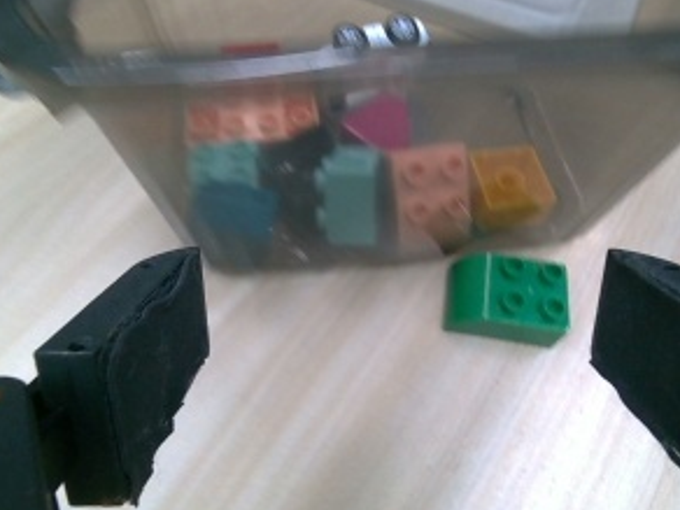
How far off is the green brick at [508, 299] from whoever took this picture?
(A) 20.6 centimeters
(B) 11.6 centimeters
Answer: A
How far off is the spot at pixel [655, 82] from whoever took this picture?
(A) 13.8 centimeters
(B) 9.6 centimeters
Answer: A
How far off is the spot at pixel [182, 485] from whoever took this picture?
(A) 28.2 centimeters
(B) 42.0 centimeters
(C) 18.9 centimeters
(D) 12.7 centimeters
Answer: C
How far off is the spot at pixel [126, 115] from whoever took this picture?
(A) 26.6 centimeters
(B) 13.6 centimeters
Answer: B
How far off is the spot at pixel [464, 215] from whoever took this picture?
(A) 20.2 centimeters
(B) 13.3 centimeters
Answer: A
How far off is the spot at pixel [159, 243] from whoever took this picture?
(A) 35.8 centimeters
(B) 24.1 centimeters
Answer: B
